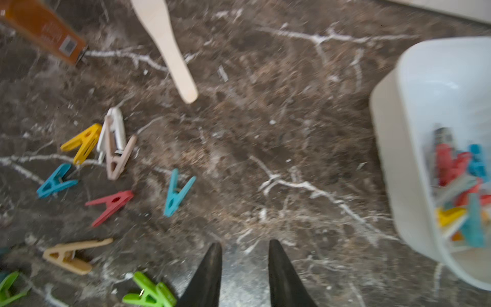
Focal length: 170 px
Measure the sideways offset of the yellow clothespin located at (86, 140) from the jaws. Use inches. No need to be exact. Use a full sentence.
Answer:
The lateral move that lines the hand up with the yellow clothespin located at (86, 140) is 9 in to the left.
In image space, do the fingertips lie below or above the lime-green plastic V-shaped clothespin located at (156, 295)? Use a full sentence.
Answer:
The fingertips appear above the lime-green plastic V-shaped clothespin located at (156, 295) in the photo.
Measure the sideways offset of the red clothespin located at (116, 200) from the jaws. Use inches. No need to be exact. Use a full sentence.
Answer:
The lateral move that lines the hand up with the red clothespin located at (116, 200) is 7 in to the left.
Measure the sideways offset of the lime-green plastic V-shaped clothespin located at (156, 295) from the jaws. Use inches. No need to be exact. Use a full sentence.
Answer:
The lateral move that lines the hand up with the lime-green plastic V-shaped clothespin located at (156, 295) is 4 in to the left.
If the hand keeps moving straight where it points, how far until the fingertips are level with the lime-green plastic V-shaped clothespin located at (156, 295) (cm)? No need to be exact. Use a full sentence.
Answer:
Along where the gripper points, the separation between its tips and the lime-green plastic V-shaped clothespin located at (156, 295) is 5 cm.
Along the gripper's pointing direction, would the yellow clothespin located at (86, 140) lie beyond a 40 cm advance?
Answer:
no
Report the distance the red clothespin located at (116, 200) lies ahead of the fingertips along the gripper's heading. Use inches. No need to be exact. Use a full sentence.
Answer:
Along where the gripper points, the separation between its tips and the red clothespin located at (116, 200) is 4 in.
